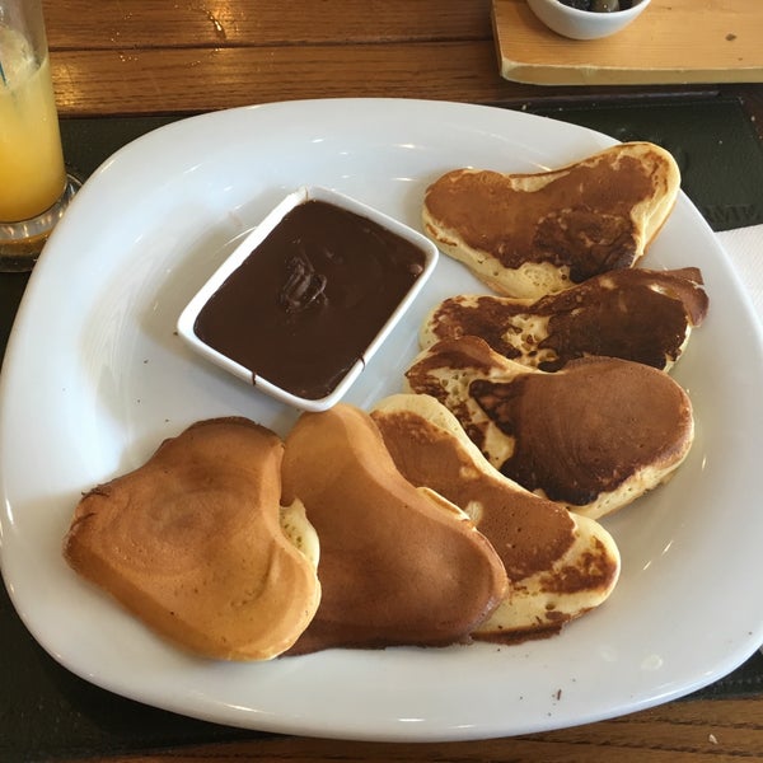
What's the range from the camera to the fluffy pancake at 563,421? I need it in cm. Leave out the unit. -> 45.4
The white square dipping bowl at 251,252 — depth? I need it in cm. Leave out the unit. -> 48.4
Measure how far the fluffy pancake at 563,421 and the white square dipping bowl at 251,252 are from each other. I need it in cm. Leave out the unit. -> 13.2
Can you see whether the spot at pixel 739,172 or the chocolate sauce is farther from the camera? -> spot at pixel 739,172
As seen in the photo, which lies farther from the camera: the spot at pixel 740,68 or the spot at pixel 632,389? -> spot at pixel 740,68
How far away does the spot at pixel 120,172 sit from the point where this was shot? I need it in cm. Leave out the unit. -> 49.9
